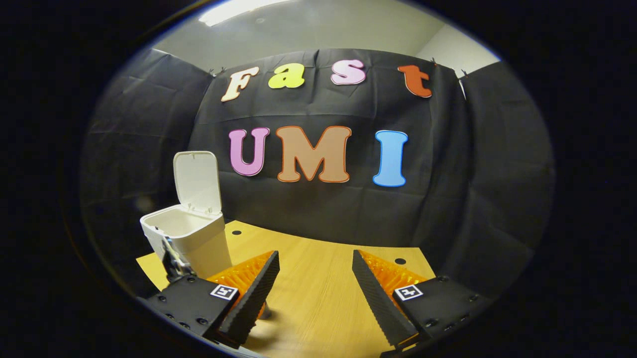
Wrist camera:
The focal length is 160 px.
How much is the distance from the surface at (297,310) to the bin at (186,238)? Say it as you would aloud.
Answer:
three hundred fifty-nine millimetres
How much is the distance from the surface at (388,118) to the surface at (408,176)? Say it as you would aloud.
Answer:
three hundred eighteen millimetres
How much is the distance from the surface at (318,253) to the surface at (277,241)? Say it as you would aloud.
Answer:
two hundred eighteen millimetres
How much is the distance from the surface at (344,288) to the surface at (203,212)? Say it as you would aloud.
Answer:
five hundred seventeen millimetres
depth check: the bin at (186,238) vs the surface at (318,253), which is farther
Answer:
the surface at (318,253)
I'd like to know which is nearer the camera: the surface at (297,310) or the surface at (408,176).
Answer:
the surface at (297,310)
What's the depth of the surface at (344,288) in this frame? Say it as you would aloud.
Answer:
four hundred fifty-nine millimetres
